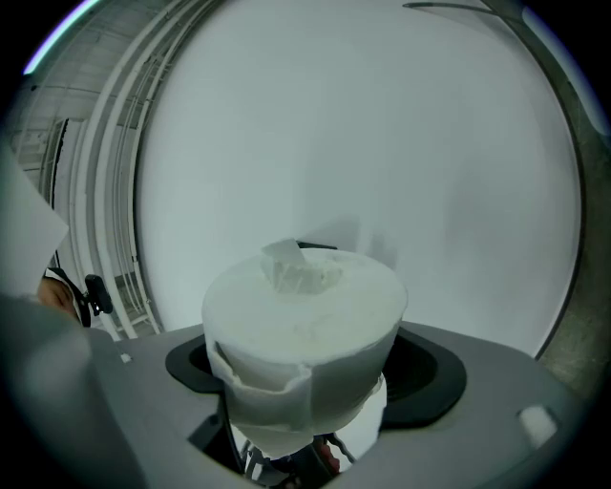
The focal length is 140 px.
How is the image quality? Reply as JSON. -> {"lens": "fisheye", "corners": "dark", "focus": "slightly soft", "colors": "muted"}
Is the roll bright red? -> No, it's white.
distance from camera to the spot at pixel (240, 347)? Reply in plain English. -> 4.6 cm from the camera.
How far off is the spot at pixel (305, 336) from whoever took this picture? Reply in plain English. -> About 4.9 cm.
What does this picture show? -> A fisheye view from a gripper shows a large white paper roll held in front of a plain white surface, with part of a person's hand at the left.
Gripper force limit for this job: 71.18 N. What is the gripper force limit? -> The gripper force limit is 71.18 N.
